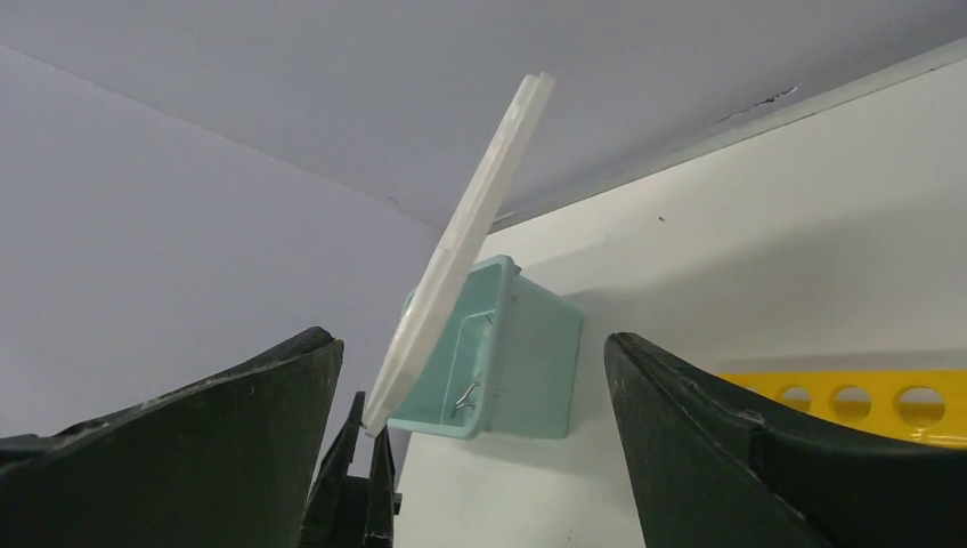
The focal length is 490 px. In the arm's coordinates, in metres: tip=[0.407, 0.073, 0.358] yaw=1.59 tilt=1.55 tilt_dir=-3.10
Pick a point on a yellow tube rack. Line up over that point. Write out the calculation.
Yellow tube rack: at (921, 421)
Going straight down, the gripper lands at: (934, 501)
Error right in the image ≈ 0.035 m (measured in the arm's xy plane; from this camera angle, the point appears left of the landing spot)
Error up in the image ≈ 0.019 m
Image right, in the arm's axes = (cos(yaw), sin(yaw)) = (cos(1.59), sin(1.59)) = (-0.019, 1.000)
Image up, in the arm's axes = (-sin(yaw), cos(yaw)) = (-1.000, -0.019)
Move = error right × image right + error up × image up = 0.035 × (-0.019, 1.000) + 0.019 × (-1.000, -0.019) = (-0.020, 0.035) m
Target = tip + move = (0.407, 0.073) + (-0.020, 0.035) = (0.387, 0.108) m
Distance to move = √((-0.020)² + 0.035²) = 0.040 m
Lined up to begin with (within 0.02 m)? 0.040 ≥ 0.02, so no
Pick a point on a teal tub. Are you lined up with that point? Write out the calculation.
Teal tub: at (495, 383)
Going straight down, the gripper lands at: (934, 501)
Error right in the image ≈ -0.279 m
Error up in the image ≈ 0.152 m
Image right, in the arm's axes = (cos(yaw), sin(yaw)) = (cos(1.59), sin(1.59)) = (-0.019, 1.000)
Image up, in the arm's axes = (-sin(yaw), cos(yaw)) = (-1.000, -0.019)
Move = error right × image right + error up × image up = -0.279 × (-0.019, 1.000) + 0.152 × (-1.000, -0.019) = (-0.147, -0.282) m
Target = tip + move = (0.407, 0.073) + (-0.147, -0.282) = (0.260, -0.209) m
Distance to move = √((-0.147)² + (-0.282)²) = 0.318 m
Lined up (within 0.02 m)? 0.318 ≥ 0.02, so no
